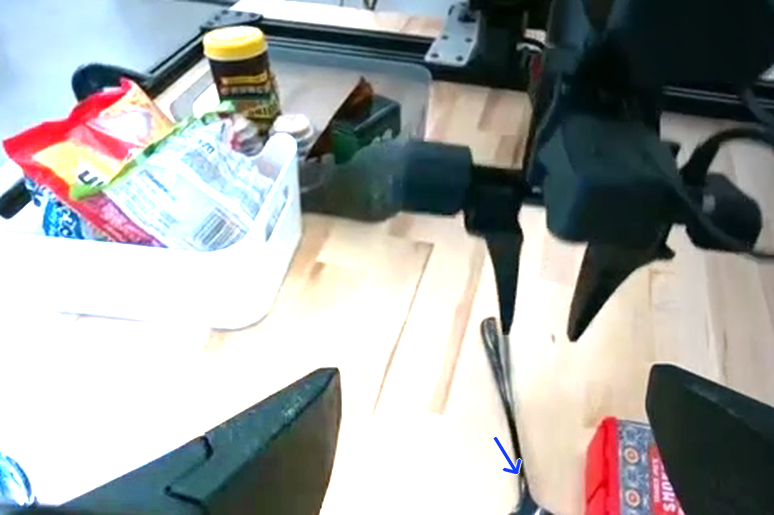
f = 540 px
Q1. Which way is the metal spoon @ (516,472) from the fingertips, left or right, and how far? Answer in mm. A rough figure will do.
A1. 31 millimetres right

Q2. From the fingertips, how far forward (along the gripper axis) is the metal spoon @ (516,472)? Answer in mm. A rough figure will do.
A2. 169 millimetres

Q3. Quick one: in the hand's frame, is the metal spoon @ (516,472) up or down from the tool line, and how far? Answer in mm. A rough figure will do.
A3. 155 millimetres down

